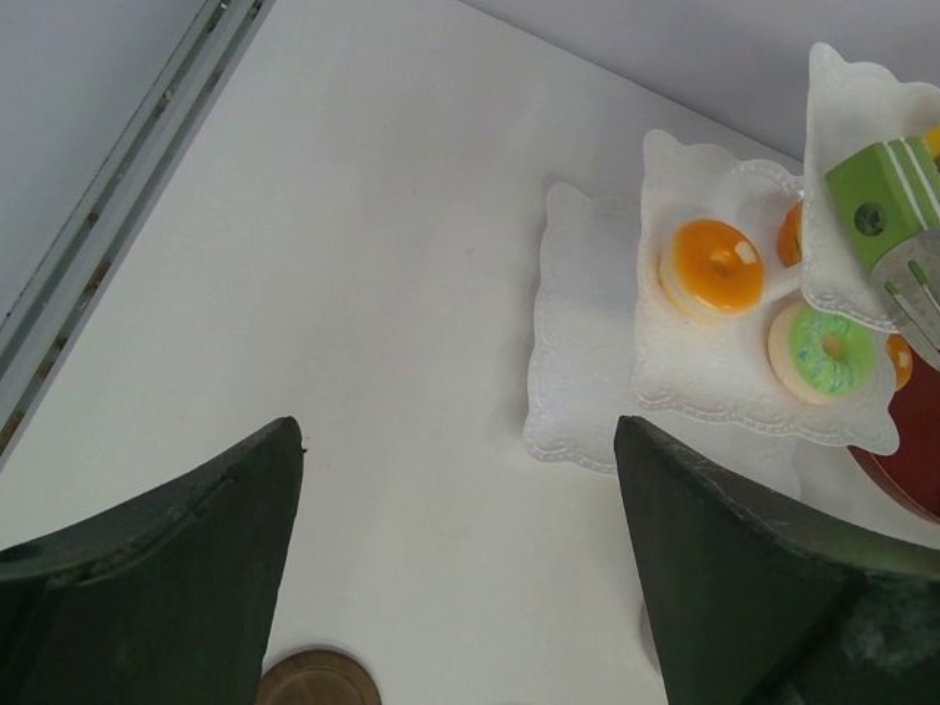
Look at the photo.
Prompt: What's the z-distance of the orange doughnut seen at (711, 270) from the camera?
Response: 38.9 centimetres.

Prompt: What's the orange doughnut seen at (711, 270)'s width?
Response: 6.6 centimetres.

